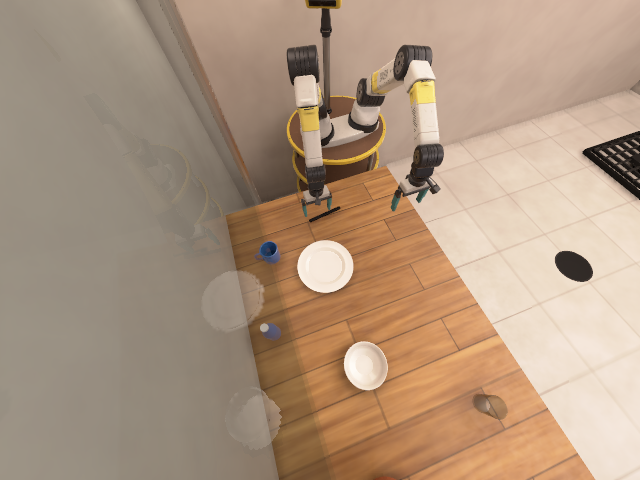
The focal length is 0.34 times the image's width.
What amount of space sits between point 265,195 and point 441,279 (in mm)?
1664

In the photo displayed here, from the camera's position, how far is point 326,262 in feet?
3.709

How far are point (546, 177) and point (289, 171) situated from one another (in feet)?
7.944

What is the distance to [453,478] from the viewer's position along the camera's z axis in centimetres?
77.1

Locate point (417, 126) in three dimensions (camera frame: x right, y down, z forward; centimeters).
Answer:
(31.7, -36.9, 78.1)

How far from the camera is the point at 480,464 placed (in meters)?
0.784

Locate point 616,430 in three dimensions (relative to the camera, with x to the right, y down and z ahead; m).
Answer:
(1.736, 1.115, 1.405)

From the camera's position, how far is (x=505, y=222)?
207.3 centimetres

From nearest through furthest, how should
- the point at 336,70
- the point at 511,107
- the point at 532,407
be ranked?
the point at 532,407 → the point at 336,70 → the point at 511,107

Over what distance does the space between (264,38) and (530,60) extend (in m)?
2.163

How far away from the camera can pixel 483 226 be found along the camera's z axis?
6.773 ft

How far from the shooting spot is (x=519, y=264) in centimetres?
189.4

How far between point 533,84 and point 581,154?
2.907 feet

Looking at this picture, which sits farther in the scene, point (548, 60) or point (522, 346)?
point (548, 60)

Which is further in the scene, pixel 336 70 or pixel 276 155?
pixel 276 155

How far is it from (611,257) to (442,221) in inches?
50.15

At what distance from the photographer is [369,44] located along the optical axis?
1431mm

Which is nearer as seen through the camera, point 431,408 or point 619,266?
point 431,408

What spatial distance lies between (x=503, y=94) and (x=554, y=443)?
257.9 centimetres

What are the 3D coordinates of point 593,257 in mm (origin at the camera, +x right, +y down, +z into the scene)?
(2159, 138, 1894)

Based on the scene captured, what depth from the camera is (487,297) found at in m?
1.788

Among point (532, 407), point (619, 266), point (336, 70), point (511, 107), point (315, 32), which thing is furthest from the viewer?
point (511, 107)

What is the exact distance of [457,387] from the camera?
2.900 feet
